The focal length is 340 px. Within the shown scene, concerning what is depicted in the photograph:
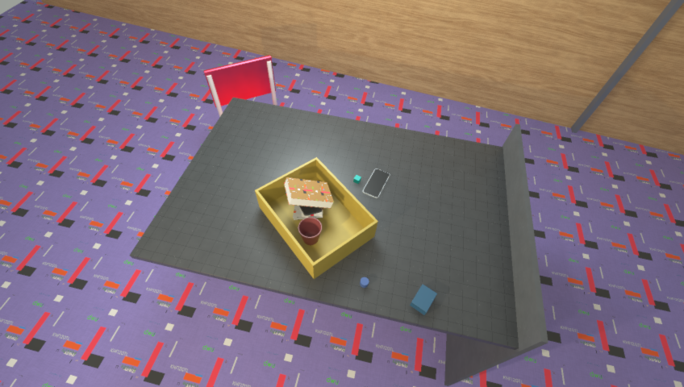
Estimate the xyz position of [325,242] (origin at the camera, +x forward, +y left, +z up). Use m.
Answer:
(1.353, 0.066, -0.194)

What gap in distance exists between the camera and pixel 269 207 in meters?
1.299

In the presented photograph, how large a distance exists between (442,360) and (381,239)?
1033mm

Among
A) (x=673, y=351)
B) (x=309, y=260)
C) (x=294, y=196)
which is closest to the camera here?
(x=309, y=260)

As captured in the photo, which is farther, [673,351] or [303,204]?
[673,351]

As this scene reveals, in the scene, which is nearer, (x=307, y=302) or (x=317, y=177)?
(x=317, y=177)

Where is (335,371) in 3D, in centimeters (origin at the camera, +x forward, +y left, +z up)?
(187.7, 3.8, -98.4)

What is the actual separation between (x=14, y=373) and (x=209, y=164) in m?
1.593

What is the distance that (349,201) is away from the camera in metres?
1.387

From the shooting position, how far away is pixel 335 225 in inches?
55.13

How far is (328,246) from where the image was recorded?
1343mm

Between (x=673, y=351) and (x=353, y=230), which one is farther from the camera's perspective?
(x=673, y=351)

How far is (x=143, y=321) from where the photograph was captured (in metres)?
1.990

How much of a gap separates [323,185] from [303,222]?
180 millimetres

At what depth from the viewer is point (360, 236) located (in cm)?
127.6

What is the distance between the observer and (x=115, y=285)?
6.920 ft

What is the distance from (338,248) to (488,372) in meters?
1.354

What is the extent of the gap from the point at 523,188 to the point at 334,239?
2.606ft

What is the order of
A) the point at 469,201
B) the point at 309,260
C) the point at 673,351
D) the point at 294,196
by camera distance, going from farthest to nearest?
the point at 673,351, the point at 469,201, the point at 294,196, the point at 309,260

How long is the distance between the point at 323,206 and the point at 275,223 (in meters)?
0.202

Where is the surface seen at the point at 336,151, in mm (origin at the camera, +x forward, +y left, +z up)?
(1649, 25, 206)

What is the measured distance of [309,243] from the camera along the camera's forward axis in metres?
1.318

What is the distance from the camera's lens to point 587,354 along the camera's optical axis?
1.983m
